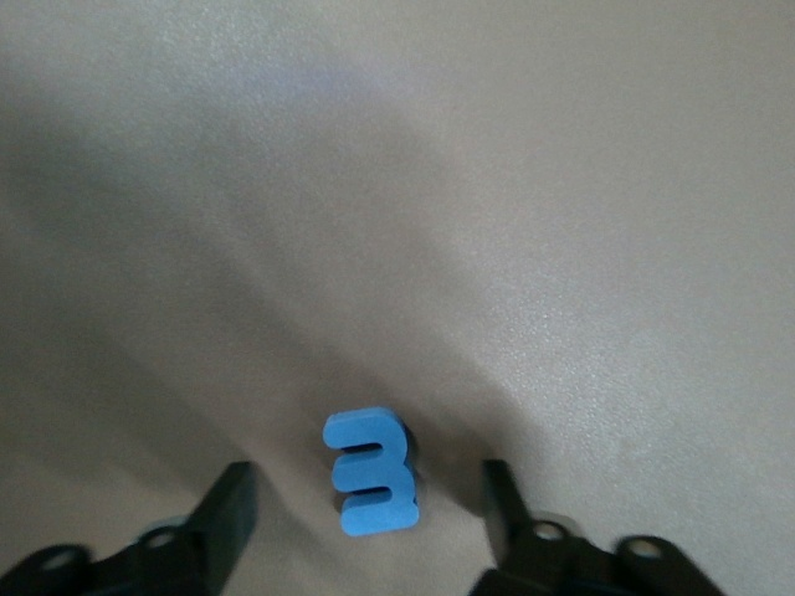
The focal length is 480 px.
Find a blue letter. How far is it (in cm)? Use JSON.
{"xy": [370, 488], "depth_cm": 14.8}
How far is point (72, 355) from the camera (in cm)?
14.6
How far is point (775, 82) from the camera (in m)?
0.140
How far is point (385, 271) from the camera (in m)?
0.144
